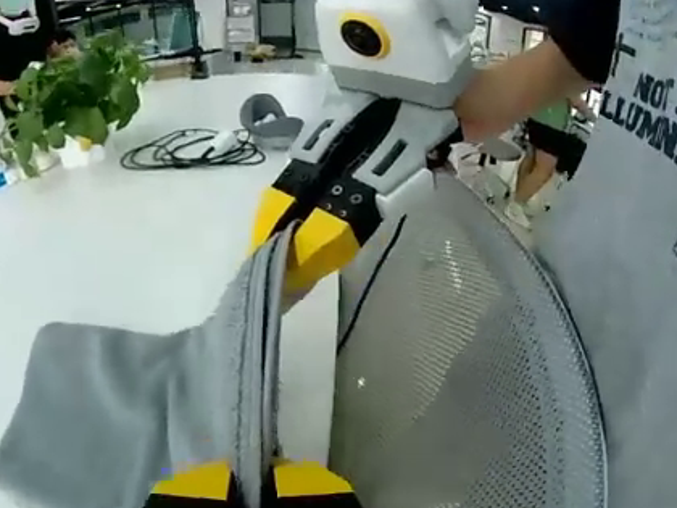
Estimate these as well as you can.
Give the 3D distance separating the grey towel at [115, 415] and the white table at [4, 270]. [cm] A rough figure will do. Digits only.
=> 36
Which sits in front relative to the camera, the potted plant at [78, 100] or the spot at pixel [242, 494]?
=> spot at pixel [242, 494]
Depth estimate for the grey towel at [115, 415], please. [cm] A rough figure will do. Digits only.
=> 22
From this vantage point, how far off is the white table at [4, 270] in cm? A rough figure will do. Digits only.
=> 34
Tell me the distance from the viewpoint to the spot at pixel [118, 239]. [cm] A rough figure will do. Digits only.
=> 41
